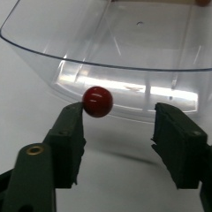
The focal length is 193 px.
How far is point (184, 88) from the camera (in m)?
0.140
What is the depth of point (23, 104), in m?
0.158
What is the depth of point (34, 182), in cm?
5.2
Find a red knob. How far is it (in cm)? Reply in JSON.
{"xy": [98, 101], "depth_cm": 8.9}
